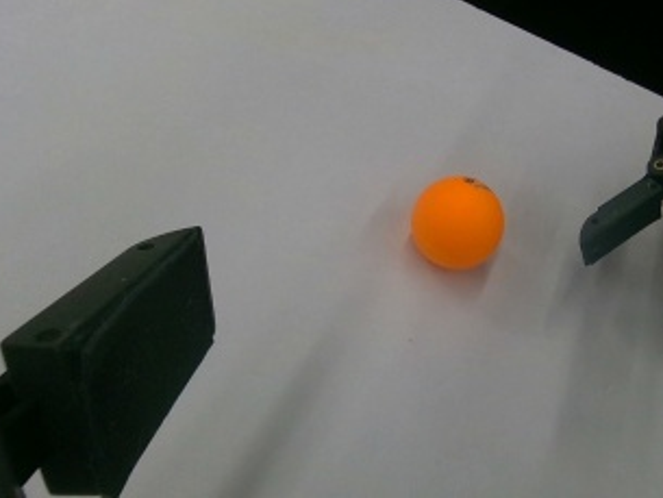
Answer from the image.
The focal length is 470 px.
[request] Measure the width of the ball at pixel (457, 220) from the image.
[reply] 38 mm.
[request] Report the depth value at the ball at pixel (457, 220).
[reply] 190 mm.
